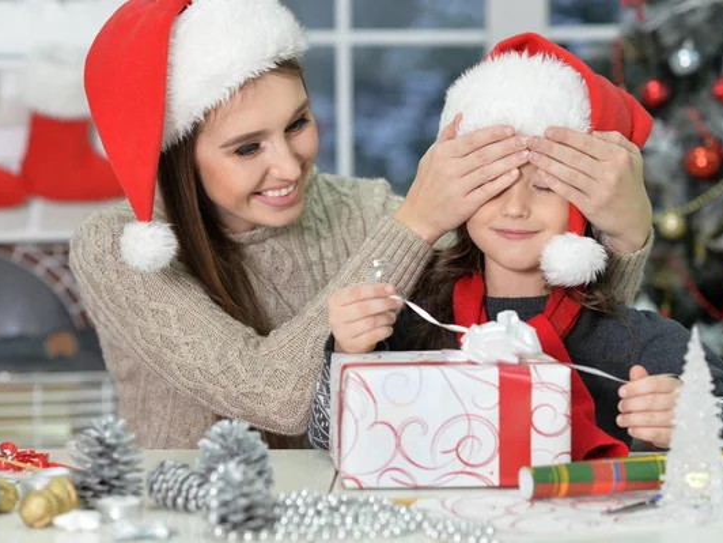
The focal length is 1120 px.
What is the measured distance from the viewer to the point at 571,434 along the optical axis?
4.17ft

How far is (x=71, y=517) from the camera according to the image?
1.05 m

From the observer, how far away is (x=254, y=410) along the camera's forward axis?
5.24 feet

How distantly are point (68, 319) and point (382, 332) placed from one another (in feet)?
8.11

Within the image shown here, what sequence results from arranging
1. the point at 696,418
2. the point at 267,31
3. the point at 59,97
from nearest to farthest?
the point at 696,418 → the point at 267,31 → the point at 59,97

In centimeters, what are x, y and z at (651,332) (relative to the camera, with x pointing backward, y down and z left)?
(-157, 9, -41)

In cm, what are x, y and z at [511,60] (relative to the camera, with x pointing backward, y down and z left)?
(-152, -28, -20)

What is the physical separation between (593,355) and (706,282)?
5.92 feet

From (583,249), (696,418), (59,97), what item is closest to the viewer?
(696,418)

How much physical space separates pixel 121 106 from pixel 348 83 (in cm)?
208

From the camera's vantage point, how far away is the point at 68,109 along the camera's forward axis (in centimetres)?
339

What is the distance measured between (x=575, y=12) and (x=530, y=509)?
2.93 metres

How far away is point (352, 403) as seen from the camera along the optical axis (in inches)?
46.6

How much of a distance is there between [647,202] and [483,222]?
0.74 ft

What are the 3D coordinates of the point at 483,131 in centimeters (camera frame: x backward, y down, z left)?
(-145, -18, -16)

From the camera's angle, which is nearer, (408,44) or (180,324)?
(180,324)

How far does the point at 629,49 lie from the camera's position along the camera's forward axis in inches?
129

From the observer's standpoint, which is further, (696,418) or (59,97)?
(59,97)

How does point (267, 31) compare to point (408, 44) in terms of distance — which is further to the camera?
point (408, 44)

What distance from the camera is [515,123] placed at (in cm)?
146

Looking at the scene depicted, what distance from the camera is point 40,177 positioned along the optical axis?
3.48m

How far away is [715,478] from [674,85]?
2354mm

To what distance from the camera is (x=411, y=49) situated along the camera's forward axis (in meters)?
3.75
